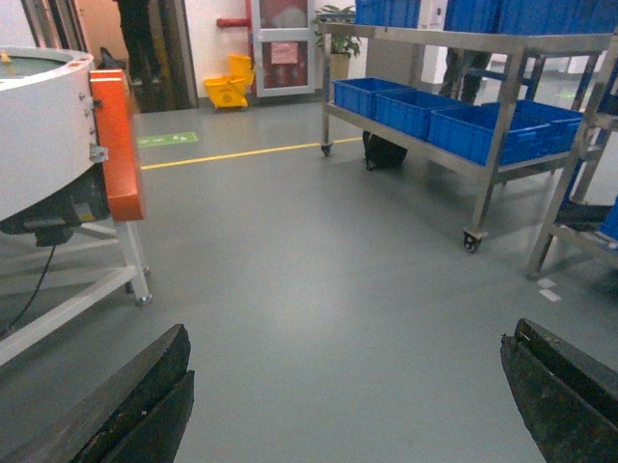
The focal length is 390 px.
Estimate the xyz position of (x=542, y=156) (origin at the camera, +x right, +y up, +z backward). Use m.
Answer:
(1.032, 0.396, -1.803)

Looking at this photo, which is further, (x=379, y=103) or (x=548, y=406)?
(x=379, y=103)

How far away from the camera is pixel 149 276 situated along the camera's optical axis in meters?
1.642

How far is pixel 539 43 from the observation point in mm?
1416

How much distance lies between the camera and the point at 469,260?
176.5 centimetres

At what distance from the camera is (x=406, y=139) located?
207.3 centimetres

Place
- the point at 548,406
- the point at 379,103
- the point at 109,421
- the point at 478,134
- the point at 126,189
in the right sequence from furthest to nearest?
the point at 379,103 → the point at 478,134 → the point at 126,189 → the point at 548,406 → the point at 109,421

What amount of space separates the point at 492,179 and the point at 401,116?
69.2 cm

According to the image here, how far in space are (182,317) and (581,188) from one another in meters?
2.073

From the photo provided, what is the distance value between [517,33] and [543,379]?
2019 mm

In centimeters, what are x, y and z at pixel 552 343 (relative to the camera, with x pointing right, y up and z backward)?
(5.1, -2.2, -8.5)

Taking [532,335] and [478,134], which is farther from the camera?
[478,134]

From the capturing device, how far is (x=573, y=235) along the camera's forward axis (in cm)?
143.8

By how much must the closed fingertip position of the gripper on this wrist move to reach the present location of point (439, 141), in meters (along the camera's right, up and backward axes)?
(0.578, 0.515, -1.805)

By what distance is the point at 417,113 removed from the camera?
1.985 metres

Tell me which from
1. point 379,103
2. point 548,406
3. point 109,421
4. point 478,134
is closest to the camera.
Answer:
point 109,421

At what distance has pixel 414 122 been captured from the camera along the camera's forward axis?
2028mm

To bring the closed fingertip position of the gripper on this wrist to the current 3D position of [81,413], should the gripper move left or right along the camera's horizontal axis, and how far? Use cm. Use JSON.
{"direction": "left", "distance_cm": 5.2}

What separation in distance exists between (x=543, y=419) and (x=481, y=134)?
1.777 meters

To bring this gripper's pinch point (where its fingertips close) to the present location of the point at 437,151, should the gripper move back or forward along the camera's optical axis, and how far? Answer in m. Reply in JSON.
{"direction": "forward", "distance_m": 1.782}

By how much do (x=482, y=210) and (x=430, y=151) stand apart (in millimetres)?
409

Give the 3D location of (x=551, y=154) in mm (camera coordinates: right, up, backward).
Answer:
(1096, 413, -1834)

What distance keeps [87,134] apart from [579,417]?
3.997ft

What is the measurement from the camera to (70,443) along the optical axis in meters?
0.063

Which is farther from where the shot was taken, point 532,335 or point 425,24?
point 425,24

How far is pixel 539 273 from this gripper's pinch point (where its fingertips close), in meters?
1.846

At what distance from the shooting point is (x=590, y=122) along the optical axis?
1297mm
